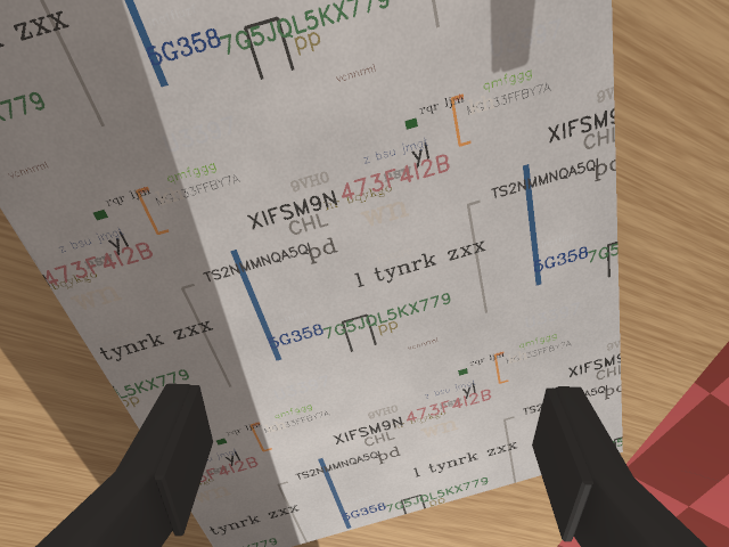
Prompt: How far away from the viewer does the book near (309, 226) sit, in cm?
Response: 14 cm

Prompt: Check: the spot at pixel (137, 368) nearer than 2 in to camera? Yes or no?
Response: no

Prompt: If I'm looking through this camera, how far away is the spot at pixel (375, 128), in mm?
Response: 127 mm

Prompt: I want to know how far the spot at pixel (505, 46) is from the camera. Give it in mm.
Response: 123 mm

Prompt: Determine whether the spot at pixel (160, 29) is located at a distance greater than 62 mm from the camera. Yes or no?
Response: yes

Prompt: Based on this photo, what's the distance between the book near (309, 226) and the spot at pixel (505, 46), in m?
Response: 0.06 m

